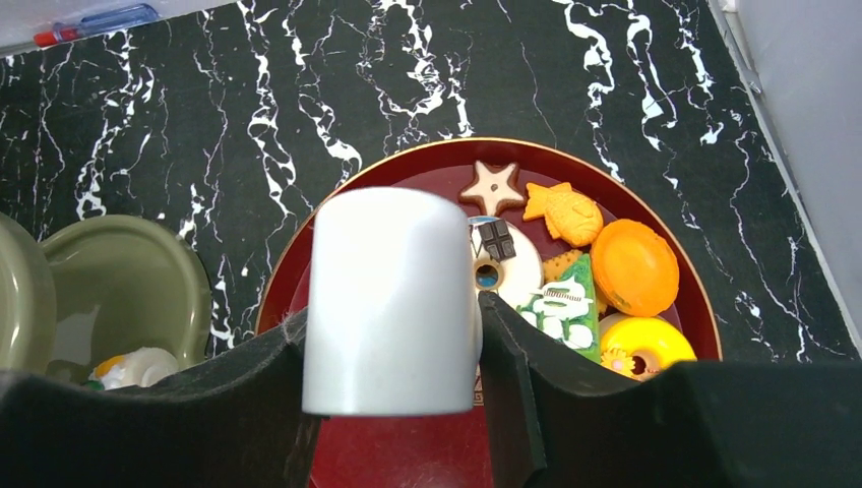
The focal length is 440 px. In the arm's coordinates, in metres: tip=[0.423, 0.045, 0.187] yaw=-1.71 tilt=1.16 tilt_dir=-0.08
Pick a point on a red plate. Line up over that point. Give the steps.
Red plate: pixel (426, 451)
Spot straight below the gripper: (408, 300)
Error right in the image ≈ -0.016 m, ignoring height (the point only appears right of the landing spot because of the viewpoint)
Error up in the image ≈ -0.073 m
Image right, in the arm's axes = (cos(yaw), sin(yaw)) = (cos(-1.71), sin(-1.71)) = (-0.139, -0.990)
Image up, in the arm's axes = (-sin(yaw), cos(yaw)) = (0.990, -0.139)
Move = error right × image right + error up × image up = -0.016 × (-0.139, -0.990) + (-0.073) × (0.990, -0.139) = (-0.070, 0.026) m
New position = tip + move = (0.423, 0.045) + (-0.070, 0.026) = (0.353, 0.071) m
Distance to move = √((-0.070)² + 0.026²) = 0.075 m
Already lined up (within 0.02 m)? 0.075 ≥ 0.02, so no
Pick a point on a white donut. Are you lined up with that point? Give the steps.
White donut: pixel (518, 273)
Spot straight below the gripper: (408, 300)
Error right in the image ≈ 0.046 m
Error up in the image ≈ 0.032 m
Image right, in the arm's axes = (cos(yaw), sin(yaw)) = (cos(-1.71), sin(-1.71)) = (-0.139, -0.990)
Image up, in the arm's axes = (-sin(yaw), cos(yaw)) = (0.990, -0.139)
Move = error right × image right + error up × image up = 0.046 × (-0.139, -0.990) + 0.032 × (0.990, -0.139) = (0.025, -0.050) m
New position = tip + move = (0.423, 0.045) + (0.025, -0.050) = (0.448, -0.005) m
Distance to move = √(0.025² + (-0.050)²) = 0.056 m
Lined up (within 0.02 m)? 0.056 ≥ 0.02, so no
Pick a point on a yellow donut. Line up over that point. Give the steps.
Yellow donut: pixel (648, 338)
Spot straight below the gripper: (408, 300)
Error right in the image ≈ 0.126 m
Error up in the image ≈ -0.004 m
Image right, in the arm's axes = (cos(yaw), sin(yaw)) = (cos(-1.71), sin(-1.71)) = (-0.139, -0.990)
Image up, in the arm's axes = (-sin(yaw), cos(yaw)) = (0.990, -0.139)
Move = error right × image right + error up × image up = 0.126 × (-0.139, -0.990) + (-0.004) × (0.990, -0.139) = (-0.021, -0.124) m
New position = tip + move = (0.423, 0.045) + (-0.021, -0.124) = (0.402, -0.079) m
Distance to move = √((-0.021)² + (-0.124)²) = 0.126 m
Already lined up (within 0.02 m)? 0.126 ≥ 0.02, so no
